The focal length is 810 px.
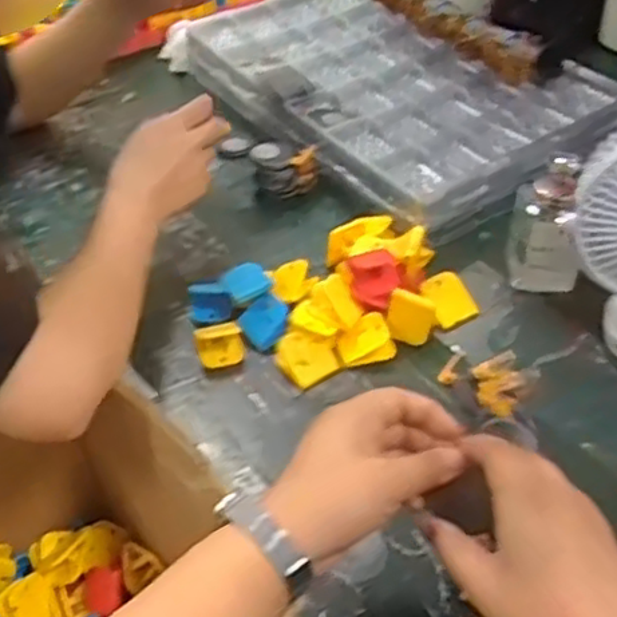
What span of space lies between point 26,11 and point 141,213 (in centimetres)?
17.5

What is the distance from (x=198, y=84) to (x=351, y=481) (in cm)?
69.1

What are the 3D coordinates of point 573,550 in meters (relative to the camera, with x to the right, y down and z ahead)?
(0.121, 0.111, 0.383)

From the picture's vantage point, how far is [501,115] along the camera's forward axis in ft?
2.71

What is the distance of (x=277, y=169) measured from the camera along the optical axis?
786 mm

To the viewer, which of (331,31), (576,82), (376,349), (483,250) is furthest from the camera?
(331,31)

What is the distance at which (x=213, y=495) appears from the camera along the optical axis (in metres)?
0.50

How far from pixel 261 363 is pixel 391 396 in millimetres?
203

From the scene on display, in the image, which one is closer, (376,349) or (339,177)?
(376,349)

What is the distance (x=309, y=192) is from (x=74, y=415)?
1.295 ft

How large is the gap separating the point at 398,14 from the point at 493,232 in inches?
13.90

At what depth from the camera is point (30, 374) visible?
499 millimetres

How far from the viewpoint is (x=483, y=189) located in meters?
0.77

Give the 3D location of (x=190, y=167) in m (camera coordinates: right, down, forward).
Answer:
(-0.102, -0.121, 0.695)

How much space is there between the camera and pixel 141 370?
0.65 m

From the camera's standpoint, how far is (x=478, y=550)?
0.41 metres

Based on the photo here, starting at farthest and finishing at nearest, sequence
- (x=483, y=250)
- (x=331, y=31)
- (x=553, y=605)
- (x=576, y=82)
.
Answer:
(x=331, y=31) → (x=576, y=82) → (x=483, y=250) → (x=553, y=605)

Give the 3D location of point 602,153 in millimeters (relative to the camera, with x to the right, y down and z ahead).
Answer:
(207, -109, 578)

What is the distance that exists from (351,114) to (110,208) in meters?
0.30

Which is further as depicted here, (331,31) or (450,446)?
(331,31)

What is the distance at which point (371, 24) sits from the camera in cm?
98.8

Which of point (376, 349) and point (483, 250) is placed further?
point (483, 250)

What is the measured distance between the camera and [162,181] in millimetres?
679
